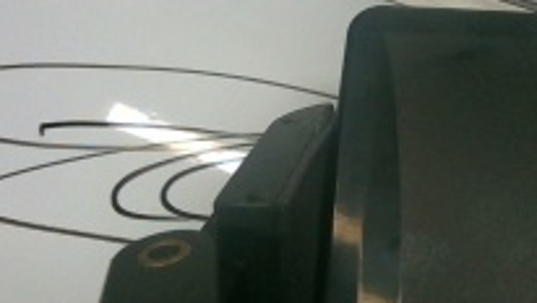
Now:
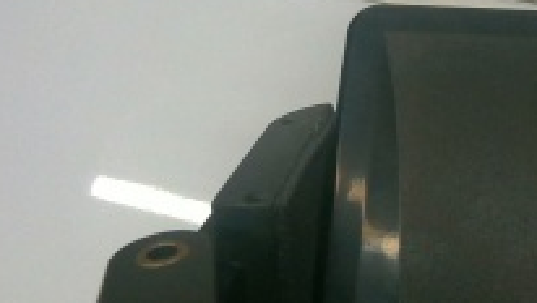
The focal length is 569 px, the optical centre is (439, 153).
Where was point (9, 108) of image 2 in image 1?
hidden
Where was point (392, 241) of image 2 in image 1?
moved
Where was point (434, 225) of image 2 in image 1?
moved
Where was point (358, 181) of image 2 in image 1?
moved
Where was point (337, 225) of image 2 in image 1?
on the gripper
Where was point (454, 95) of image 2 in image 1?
moved
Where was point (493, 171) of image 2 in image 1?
moved
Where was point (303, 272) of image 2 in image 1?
on the gripper
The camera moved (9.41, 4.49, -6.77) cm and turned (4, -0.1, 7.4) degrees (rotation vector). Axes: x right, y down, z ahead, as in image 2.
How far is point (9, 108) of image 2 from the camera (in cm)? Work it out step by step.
In image 1: hidden, so can't triangulate
Depth by eye ~ 17.8 cm
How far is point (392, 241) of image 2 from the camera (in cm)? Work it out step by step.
In image 1: it moved, so can't triangulate
Depth by eye ~ 7.6 cm
